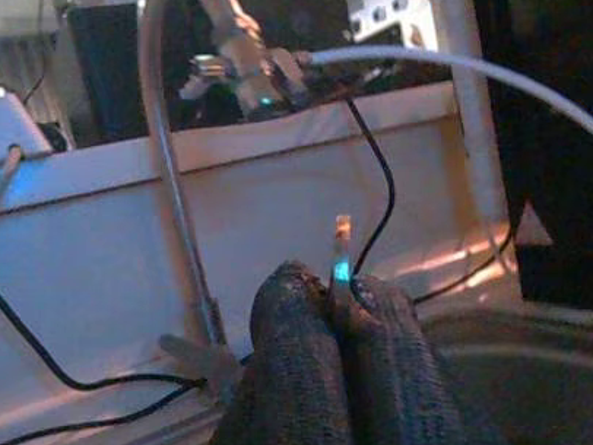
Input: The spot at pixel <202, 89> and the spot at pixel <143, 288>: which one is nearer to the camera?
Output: the spot at pixel <202, 89>
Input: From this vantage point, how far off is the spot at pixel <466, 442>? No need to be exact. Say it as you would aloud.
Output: six centimetres
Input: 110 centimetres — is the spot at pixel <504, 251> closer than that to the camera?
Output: yes
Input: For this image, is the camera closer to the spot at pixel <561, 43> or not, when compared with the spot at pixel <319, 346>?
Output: no
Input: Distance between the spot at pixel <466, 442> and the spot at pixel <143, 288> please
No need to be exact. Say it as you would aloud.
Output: forty-eight centimetres
